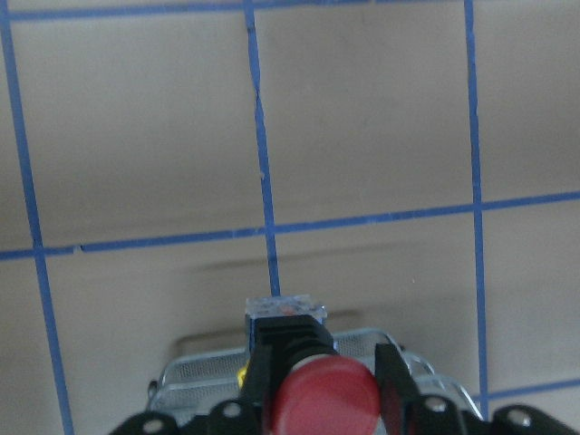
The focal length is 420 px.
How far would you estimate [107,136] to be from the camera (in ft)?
1.412

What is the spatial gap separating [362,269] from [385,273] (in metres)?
0.027

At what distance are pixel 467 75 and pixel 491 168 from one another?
10.7cm

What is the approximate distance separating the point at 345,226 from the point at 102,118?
278 mm

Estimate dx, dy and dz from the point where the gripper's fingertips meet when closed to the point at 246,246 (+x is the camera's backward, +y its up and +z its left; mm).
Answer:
(-298, 27, 61)

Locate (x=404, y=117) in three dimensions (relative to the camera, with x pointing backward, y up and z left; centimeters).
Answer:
(-46.3, 11.0, -12.4)

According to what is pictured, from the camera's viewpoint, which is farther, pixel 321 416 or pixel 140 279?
pixel 140 279

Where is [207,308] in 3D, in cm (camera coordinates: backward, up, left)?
(-46.0, -9.9, 9.2)

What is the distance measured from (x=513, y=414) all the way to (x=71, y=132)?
1.465ft

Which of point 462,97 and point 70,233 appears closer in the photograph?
point 70,233

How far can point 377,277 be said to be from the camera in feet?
1.568

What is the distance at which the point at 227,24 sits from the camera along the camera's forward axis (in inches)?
17.04

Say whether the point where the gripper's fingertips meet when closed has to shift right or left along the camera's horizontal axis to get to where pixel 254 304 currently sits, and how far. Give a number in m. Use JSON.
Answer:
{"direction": "left", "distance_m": 0.031}

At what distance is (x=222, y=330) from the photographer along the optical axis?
0.464m

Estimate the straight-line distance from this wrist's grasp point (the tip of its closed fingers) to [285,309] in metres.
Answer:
0.049

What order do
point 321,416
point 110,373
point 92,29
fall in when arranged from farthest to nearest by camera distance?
point 110,373 → point 92,29 → point 321,416

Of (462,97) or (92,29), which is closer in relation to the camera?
(92,29)

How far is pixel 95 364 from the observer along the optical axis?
0.453 metres

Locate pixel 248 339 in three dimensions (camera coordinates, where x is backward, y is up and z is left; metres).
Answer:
(-0.204, -0.059, 0.021)

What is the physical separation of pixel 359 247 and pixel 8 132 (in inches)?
15.02

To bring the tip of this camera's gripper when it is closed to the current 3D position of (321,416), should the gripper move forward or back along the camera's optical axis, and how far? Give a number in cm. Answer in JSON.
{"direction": "back", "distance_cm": 1.8}

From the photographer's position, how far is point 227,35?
0.434 metres

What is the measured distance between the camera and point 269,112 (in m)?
0.446

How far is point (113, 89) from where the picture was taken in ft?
1.400

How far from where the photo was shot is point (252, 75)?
44.1 cm

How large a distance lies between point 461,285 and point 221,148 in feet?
1.031

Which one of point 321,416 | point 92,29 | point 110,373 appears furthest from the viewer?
point 110,373
